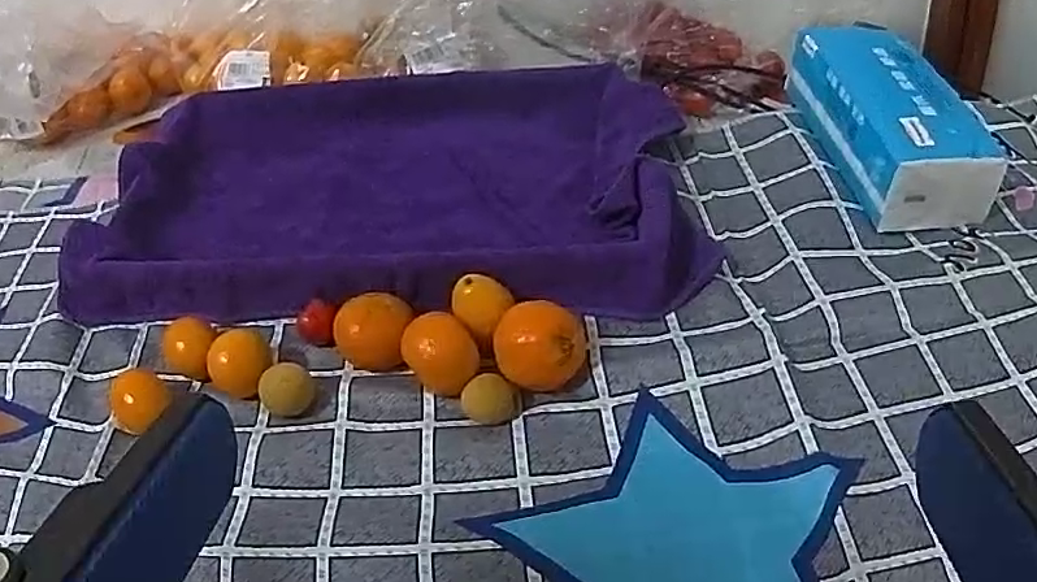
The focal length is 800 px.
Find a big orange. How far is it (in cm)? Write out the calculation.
Pixel: (543, 347)
Edge pixels: (491, 345), (586, 345)
Apparent size = 586 - 491 = 95 px
Actual size ~ 4.4 cm
Depth = focal length * actual size / apparent size = 800 * 4.4 / 95 = 37.1 cm
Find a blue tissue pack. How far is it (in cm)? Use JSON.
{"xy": [911, 148], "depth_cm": 43.0}
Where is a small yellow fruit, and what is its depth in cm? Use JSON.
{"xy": [283, 389], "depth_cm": 35.6}
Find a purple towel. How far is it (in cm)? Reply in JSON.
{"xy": [269, 200], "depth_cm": 50.3}
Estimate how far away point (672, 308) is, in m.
0.416
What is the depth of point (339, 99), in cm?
56.6
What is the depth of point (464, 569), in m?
0.287
